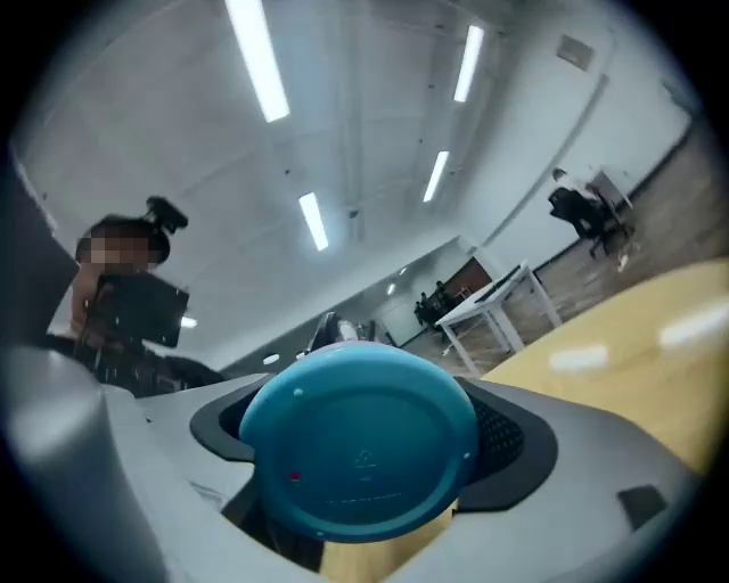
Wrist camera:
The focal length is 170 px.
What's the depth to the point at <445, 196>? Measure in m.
5.467 m from the camera.
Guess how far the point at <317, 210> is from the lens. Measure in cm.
268.0 cm or so.
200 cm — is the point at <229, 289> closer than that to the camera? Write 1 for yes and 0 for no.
0
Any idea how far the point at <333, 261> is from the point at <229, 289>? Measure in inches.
My estimate is 122.4 in.
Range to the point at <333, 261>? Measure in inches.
The point at <333, 261> sits about 204.9 in away.
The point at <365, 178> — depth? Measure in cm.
Close to 349.7 cm.
